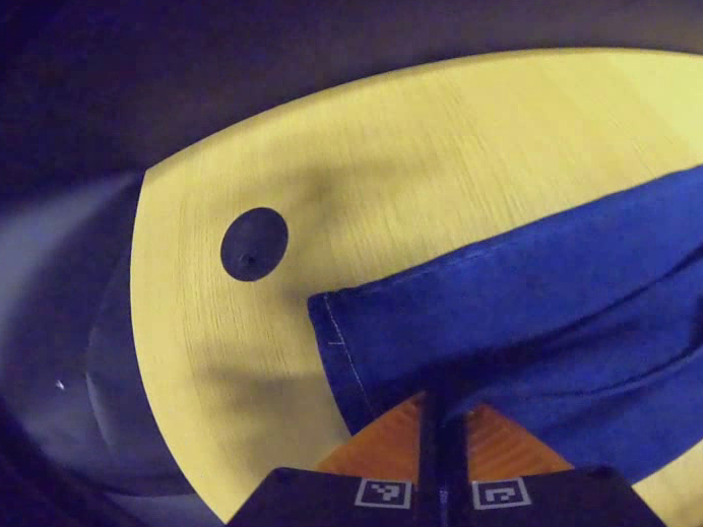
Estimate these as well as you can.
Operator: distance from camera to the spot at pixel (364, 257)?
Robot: 18.1 cm
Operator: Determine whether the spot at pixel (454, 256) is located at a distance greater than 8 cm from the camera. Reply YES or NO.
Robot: YES
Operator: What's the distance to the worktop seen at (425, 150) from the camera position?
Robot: 18.9 cm
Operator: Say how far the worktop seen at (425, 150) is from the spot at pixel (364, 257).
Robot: 8.5 cm
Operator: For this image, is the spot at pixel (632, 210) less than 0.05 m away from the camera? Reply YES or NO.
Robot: NO
